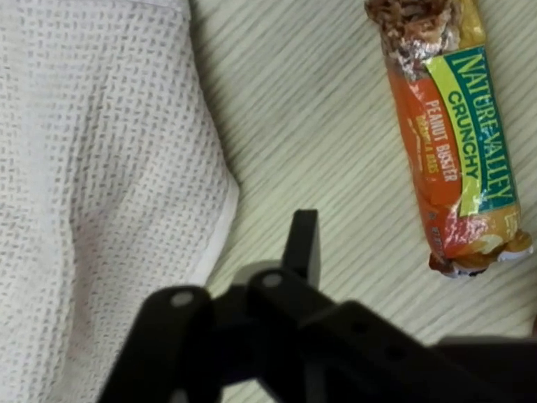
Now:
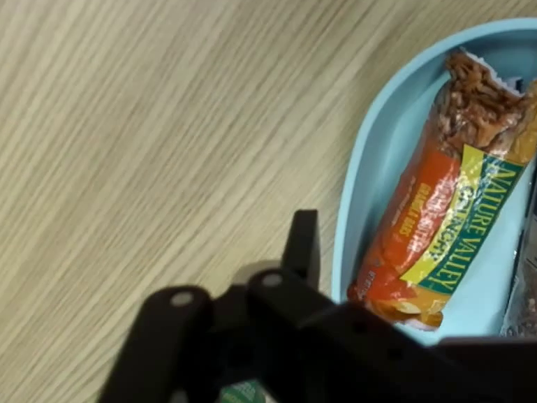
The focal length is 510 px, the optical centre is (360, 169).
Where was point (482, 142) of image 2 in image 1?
moved
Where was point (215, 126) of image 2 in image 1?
out of view
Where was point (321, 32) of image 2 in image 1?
out of view
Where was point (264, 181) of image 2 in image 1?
out of view
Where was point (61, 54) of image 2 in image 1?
out of view
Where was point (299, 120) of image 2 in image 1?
out of view
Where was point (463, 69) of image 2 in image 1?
moved
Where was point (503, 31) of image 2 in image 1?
out of view
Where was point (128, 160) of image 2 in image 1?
out of view
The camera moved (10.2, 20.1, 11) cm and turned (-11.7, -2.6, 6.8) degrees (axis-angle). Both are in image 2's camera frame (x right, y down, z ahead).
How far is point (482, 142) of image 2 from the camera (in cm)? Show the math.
Same point in image 1: it moved, so can't triangulate
Estimated depth ≈ 18.8 cm
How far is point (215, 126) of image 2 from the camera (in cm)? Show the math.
Same point in image 1: out of view, so can't triangulate
Estimated depth ≈ 22.5 cm
